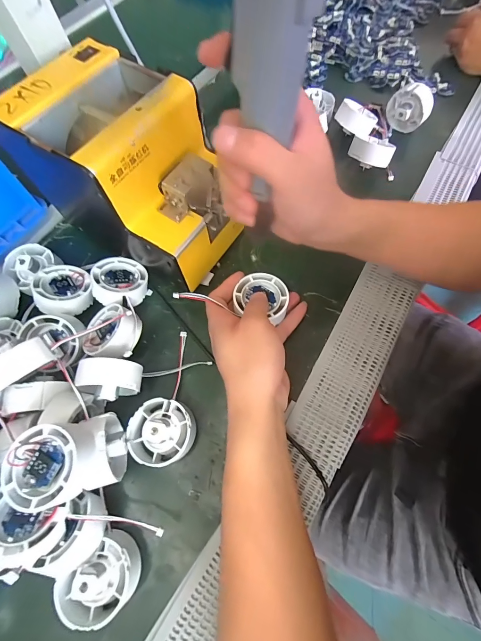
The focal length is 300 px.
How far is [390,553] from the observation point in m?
0.395

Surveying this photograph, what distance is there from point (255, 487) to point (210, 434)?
0.090m

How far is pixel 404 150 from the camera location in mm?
428

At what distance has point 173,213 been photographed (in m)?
0.283

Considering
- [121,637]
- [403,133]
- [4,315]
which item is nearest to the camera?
[121,637]

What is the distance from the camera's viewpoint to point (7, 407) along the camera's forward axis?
0.859 feet

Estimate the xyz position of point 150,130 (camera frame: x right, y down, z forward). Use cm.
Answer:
(-7.1, -15.4, 24.3)

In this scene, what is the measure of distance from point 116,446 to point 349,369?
219mm

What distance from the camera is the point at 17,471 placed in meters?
0.225

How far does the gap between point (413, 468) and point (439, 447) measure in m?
0.044

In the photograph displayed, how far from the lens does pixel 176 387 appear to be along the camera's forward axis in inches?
11.91

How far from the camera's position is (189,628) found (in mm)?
239

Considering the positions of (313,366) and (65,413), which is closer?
(65,413)

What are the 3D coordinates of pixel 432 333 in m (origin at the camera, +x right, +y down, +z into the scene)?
(0.284, 0.017, 0.433)

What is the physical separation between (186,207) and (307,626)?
1.060 feet

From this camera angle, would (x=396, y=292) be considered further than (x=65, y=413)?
Yes

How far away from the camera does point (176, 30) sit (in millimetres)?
885

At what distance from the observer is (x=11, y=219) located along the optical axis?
37.2cm

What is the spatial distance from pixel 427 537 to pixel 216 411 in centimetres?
32.9

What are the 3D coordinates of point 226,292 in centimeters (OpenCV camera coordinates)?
(-1.3, -2.9, 29.5)

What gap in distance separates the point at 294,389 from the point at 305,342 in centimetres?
4.8

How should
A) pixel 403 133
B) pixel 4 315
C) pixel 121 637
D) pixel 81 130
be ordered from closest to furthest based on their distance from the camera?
1. pixel 121 637
2. pixel 81 130
3. pixel 4 315
4. pixel 403 133
